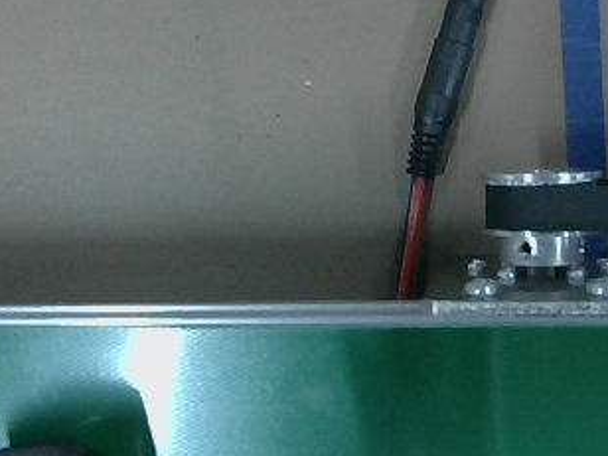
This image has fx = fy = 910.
Prompt: Is the point at [235, 40] farther from the camera than the point at [60, 358], or is it the other way around? Tell me briefly.
Response: I'd go with the point at [235, 40].

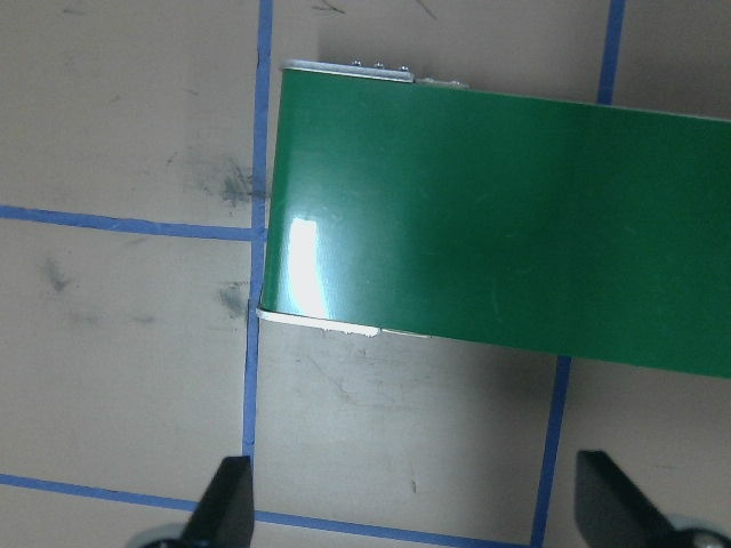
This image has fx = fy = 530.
Prompt: Is the point at [314, 128] farther from the camera than the point at [189, 204], or is it the other way around? Tell me briefly.
Response: I'd go with the point at [189, 204].

